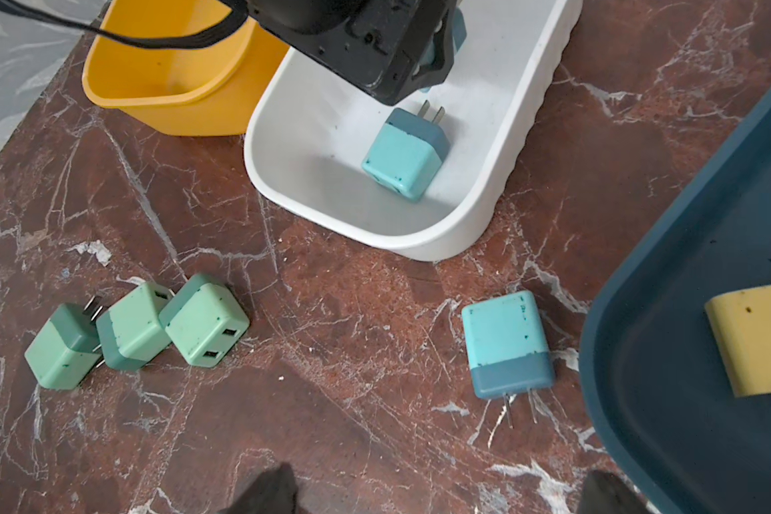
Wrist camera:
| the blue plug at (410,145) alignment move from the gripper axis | left 17 millimetres, up 7 millimetres |
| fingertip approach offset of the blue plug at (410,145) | 217 millimetres |
